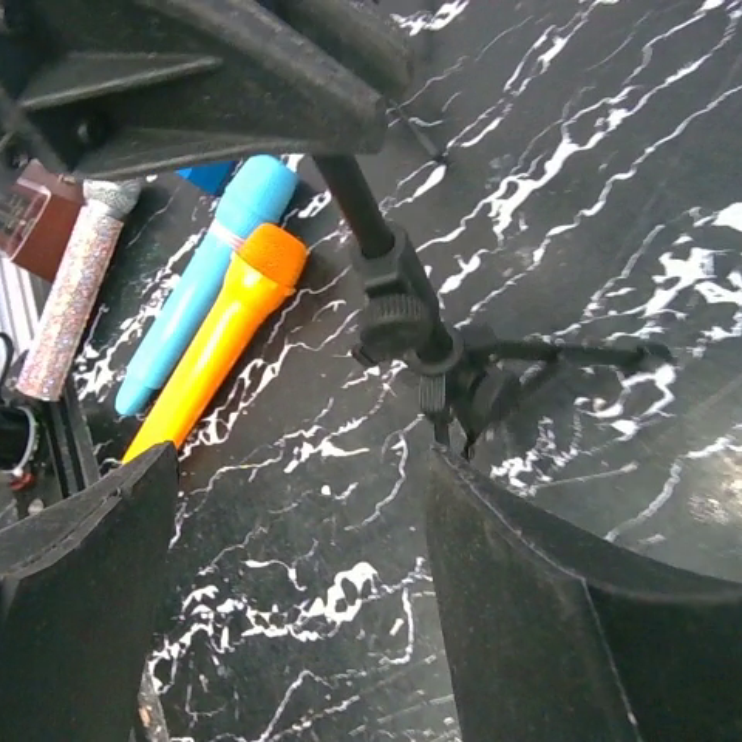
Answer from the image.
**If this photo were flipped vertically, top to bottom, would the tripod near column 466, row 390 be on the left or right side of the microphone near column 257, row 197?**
right

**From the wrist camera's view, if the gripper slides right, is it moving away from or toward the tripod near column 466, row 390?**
toward

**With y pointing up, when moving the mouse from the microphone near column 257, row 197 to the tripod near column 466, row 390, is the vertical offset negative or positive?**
negative

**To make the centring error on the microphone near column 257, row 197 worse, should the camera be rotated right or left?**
right

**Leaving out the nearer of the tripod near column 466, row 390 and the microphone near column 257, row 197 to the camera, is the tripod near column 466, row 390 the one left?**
no

